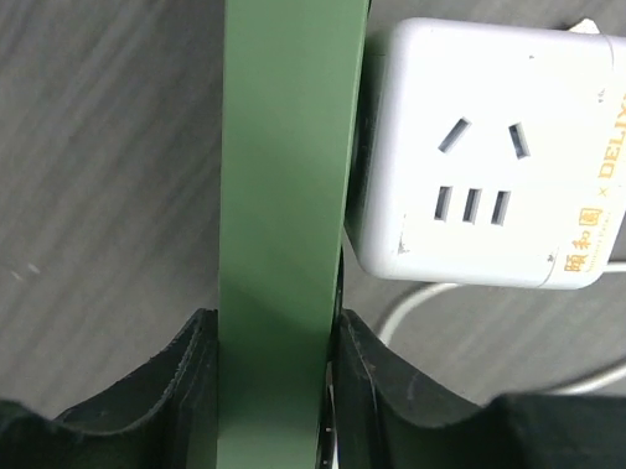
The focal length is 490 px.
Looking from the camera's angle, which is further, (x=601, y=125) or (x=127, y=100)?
(x=127, y=100)

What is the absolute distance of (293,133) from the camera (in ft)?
0.342

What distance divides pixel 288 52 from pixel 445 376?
14.7 cm

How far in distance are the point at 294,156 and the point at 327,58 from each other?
0.068ft

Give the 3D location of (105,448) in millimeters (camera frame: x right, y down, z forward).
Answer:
(-20, 21, 45)

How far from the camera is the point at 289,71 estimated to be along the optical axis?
101mm

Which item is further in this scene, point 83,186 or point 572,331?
point 572,331

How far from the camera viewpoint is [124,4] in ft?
0.461

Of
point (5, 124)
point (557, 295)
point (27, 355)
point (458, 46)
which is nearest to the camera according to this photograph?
point (458, 46)

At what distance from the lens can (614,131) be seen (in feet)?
0.334

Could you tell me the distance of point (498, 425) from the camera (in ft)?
0.130

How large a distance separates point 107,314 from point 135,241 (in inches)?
1.19

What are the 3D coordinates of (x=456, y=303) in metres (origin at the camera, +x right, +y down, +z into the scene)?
(0.054, 0.026, 0.186)

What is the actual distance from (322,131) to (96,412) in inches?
2.70

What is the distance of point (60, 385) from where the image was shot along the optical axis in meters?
0.174

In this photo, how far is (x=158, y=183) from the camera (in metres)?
0.157

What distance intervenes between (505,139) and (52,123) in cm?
12.9

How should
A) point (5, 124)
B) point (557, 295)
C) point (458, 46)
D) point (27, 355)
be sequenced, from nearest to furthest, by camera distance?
point (458, 46) → point (5, 124) → point (27, 355) → point (557, 295)

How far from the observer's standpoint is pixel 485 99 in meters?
0.098

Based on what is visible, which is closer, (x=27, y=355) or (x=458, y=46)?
(x=458, y=46)

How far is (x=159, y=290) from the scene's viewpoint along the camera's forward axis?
0.553ft

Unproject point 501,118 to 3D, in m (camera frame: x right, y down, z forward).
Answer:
(0.037, -0.023, 0.100)

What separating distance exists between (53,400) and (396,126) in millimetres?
162
